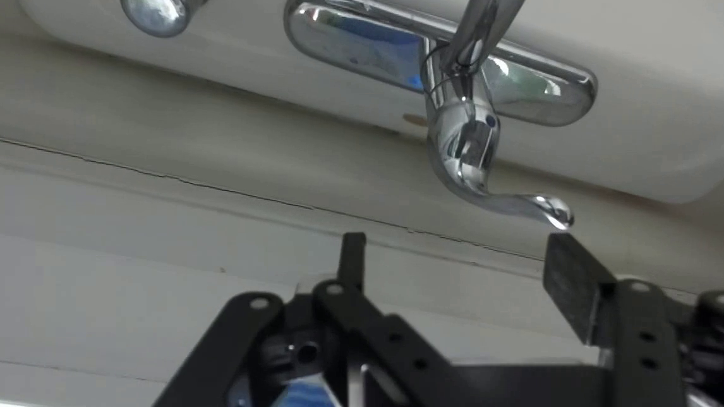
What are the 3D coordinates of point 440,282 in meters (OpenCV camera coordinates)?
(0.066, 0.066, 0.388)

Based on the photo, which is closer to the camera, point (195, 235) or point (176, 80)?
point (195, 235)

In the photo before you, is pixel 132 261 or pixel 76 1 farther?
pixel 76 1

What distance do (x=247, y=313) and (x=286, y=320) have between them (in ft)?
0.035

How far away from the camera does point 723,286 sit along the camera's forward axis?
1.635 feet

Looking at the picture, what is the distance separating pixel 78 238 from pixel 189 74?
0.519 feet

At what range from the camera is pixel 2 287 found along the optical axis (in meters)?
0.292

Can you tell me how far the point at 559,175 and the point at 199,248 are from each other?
1.180ft

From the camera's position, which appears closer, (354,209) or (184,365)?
(184,365)

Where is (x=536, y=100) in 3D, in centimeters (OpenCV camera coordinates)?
(15.0, -8.9, 39.7)

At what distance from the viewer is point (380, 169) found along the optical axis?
1.378ft

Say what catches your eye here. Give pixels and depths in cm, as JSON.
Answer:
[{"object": "curving lever", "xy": [504, 203], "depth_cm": 25.8}]

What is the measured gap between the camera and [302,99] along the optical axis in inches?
15.94

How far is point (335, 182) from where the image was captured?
40.1cm

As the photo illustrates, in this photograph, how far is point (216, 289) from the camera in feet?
1.068

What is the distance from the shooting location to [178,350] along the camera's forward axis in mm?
297

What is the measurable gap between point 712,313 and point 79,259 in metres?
0.339

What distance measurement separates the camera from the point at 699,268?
1.632 feet
